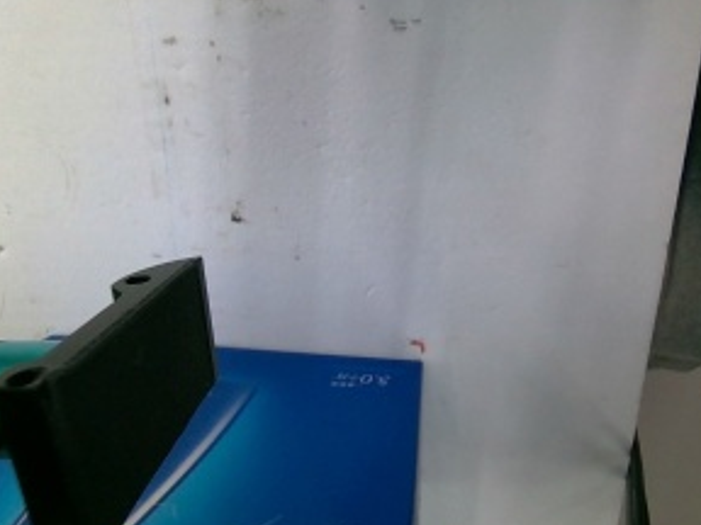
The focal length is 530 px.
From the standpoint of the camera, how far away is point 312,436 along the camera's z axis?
26.3 centimetres

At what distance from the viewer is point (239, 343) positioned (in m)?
0.352

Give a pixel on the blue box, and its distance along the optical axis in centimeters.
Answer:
(293, 460), 24.7 centimeters

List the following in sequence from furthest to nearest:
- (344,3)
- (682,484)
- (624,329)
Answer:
1. (682,484)
2. (624,329)
3. (344,3)

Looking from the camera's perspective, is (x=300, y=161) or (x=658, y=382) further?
(x=658, y=382)

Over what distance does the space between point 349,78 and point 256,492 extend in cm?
21.3

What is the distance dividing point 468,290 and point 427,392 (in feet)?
0.247

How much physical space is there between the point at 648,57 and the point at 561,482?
10.80 inches

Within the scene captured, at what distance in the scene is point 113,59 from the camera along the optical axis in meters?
0.312

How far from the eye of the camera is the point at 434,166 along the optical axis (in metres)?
0.300

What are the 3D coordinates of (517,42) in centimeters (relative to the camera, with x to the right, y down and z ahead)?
(8.9, -11.8, 27.4)

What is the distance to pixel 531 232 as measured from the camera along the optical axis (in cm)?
30.1

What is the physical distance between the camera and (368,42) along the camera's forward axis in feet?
0.942

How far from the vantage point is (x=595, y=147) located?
282mm

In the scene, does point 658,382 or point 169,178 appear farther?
point 658,382

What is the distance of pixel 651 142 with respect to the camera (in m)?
0.276

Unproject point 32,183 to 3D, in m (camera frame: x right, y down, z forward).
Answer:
(-0.189, -0.048, 0.342)

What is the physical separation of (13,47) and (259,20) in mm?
141
